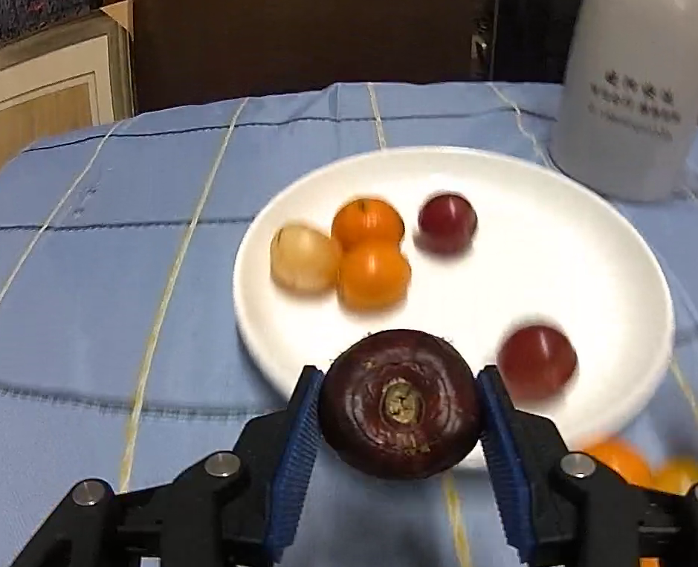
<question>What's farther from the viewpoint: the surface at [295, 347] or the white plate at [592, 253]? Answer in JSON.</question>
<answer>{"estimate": "white plate at [592, 253]"}</answer>
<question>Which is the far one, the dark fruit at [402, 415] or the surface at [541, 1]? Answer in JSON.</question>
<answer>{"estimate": "surface at [541, 1]"}</answer>
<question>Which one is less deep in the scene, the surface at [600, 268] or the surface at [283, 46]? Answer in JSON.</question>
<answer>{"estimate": "surface at [600, 268]"}</answer>
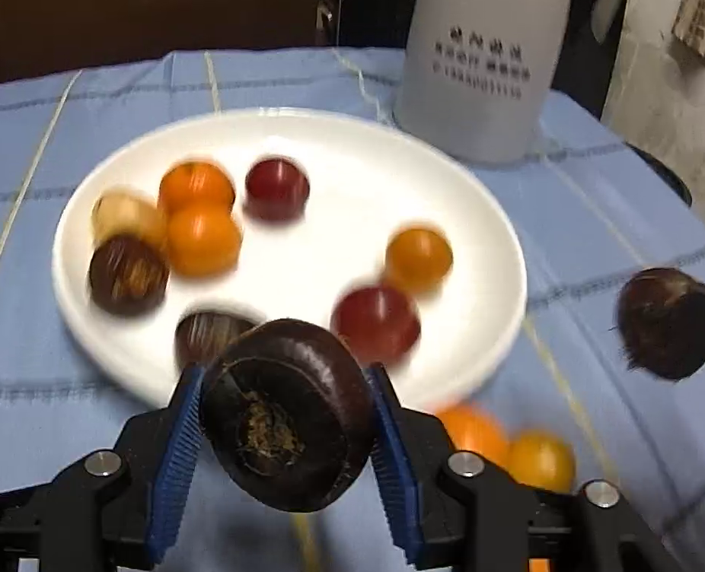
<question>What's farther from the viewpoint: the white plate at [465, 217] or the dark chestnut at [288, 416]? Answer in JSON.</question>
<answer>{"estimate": "white plate"}</answer>
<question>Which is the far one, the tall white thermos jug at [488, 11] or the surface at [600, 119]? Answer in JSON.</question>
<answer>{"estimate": "surface at [600, 119]"}</answer>
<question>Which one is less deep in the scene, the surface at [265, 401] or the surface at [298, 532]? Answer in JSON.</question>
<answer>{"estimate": "surface at [265, 401]"}</answer>
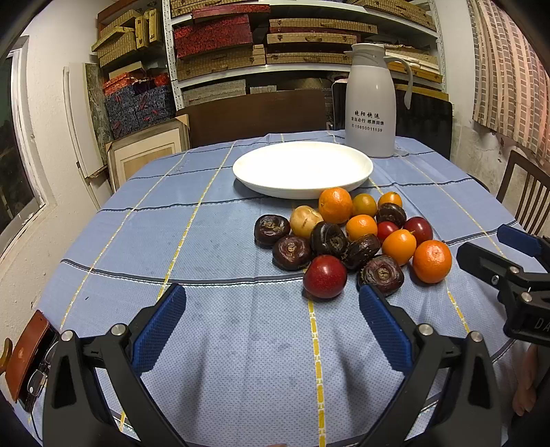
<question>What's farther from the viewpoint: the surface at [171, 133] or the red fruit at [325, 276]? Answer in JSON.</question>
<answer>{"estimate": "surface at [171, 133]"}</answer>
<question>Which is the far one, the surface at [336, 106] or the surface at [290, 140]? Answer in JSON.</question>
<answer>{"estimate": "surface at [336, 106]"}</answer>
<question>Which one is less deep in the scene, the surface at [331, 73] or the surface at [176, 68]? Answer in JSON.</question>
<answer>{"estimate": "surface at [176, 68]"}</answer>
